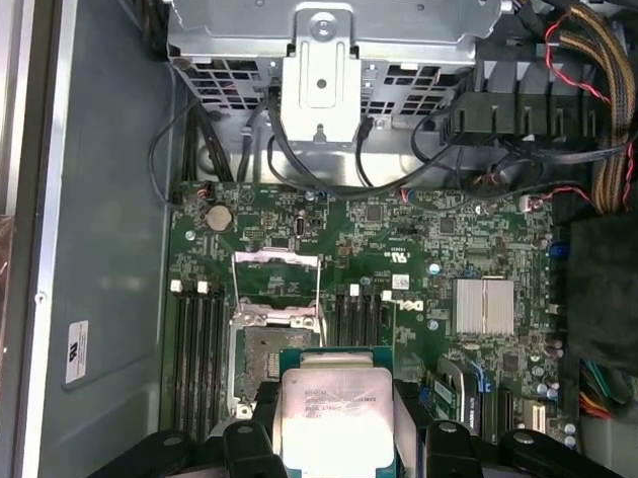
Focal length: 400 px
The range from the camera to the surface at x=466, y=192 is 314 mm.
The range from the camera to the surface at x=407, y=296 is 315 mm.
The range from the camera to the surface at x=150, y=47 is 267 mm.
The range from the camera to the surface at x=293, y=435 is 150 mm.
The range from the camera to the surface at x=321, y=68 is 246 mm.
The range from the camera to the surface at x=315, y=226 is 320 mm.
